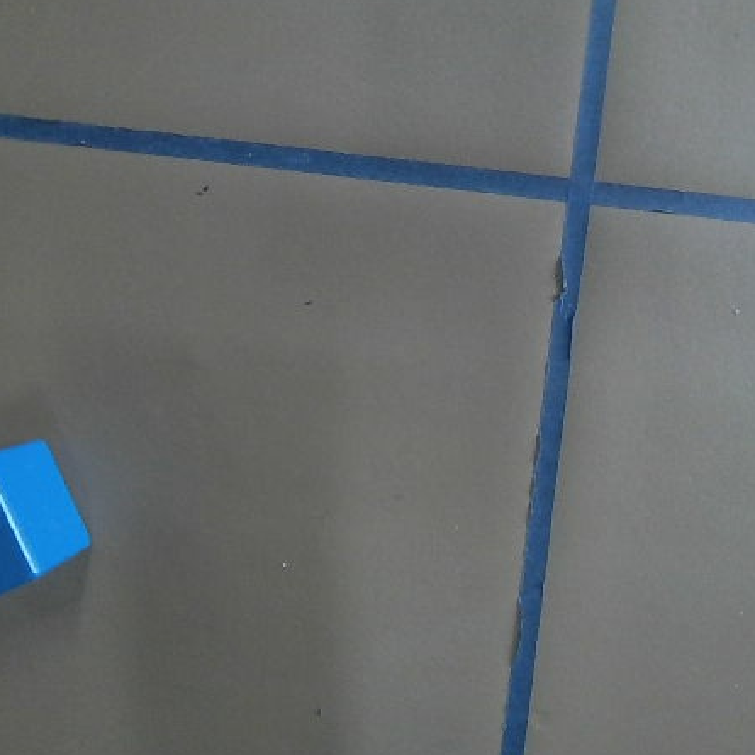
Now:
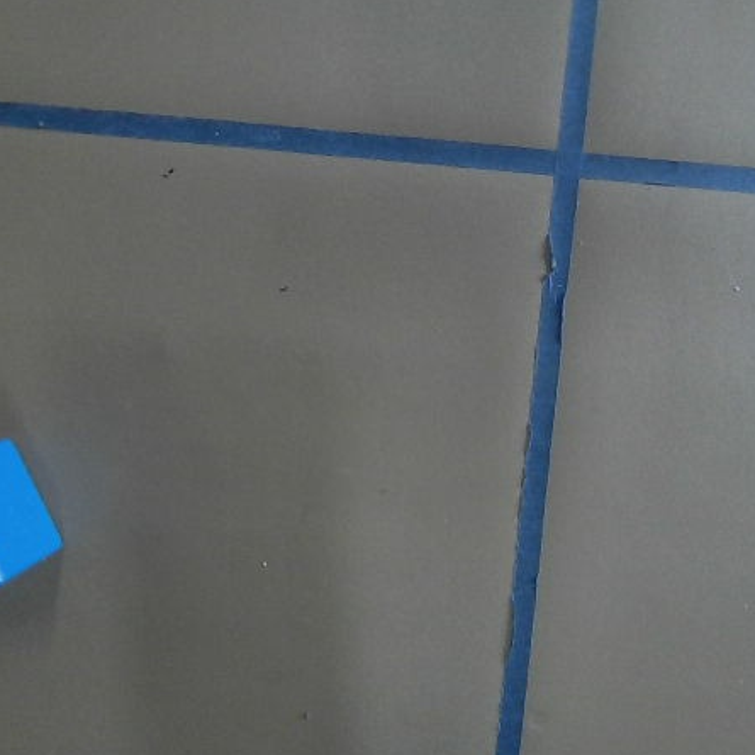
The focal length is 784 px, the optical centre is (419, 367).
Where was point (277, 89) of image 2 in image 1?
[307, 114]
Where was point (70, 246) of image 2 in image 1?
[106, 258]
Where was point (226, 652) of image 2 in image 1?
[244, 649]
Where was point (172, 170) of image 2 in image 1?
[206, 188]
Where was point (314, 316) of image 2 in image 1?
[337, 329]
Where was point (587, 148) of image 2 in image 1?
[598, 177]
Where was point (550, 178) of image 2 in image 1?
[563, 204]
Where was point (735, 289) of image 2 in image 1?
[735, 312]
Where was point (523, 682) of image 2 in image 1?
[528, 683]
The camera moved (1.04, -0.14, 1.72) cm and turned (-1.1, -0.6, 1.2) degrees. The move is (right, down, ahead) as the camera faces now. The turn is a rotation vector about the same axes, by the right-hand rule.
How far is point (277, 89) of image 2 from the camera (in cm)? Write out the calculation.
Match in image 1: (307, 114)
Lens distortion: small
With the camera's turn undone = (307, 114) rotated by (1.1, 0.6, -1.2) degrees = (309, 100)
Parallax in x = 309 − 277 = 32 px
Pixels from centre = 309 − 419 = -110 px
Depth = (focal length × move right − pixels from centre × move ahead) / parallax = (784 × 1.04 − (-110) × 1.72) / 32 = (815.36 − (-189.2)) / 32 = 1004.56 / 32 = 31.4 cm
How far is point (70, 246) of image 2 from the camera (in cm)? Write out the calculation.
Match in image 1: (106, 258)
Lens distortion: small
With the camera's turn undone = (106, 258) rotated by (1.1, 0.6, -1.2) degrees = (112, 250)
Parallax in x = 112 − 70 = 42 px
Pixels from centre = 112 − 419 = -307 px
Depth = (focal length × move right − pixels from centre × move ahead) / parallax = (784 × 1.04 − (-307) × 1.72) / 42 = (815.36 − (-528.04)) / 42 = 1343.4 / 42 = 32.0 cm
